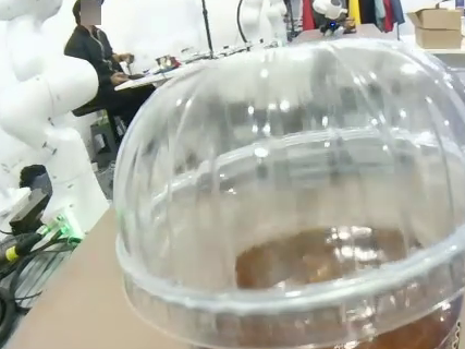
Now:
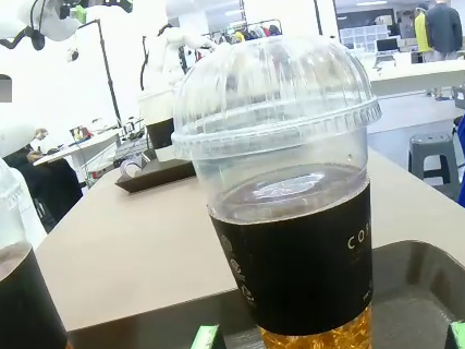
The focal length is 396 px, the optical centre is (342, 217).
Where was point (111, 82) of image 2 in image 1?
[206, 12]
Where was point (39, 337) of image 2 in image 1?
out of view
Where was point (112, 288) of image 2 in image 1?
out of view
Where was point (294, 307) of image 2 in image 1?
out of view
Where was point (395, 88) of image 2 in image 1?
out of view
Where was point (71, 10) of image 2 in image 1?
out of view
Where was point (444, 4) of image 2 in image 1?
out of view
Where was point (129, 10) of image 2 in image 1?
out of view
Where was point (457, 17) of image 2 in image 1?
out of view
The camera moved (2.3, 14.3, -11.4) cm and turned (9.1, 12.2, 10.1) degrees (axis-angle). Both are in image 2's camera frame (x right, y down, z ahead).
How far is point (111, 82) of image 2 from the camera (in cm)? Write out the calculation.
Match in image 1: (206, 12)
Lens distortion: too large to triangulate
Depth: about 227.4 cm
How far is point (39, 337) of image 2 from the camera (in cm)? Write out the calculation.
Match in image 1: out of view, so can't triangulate
Depth: about 16.0 cm
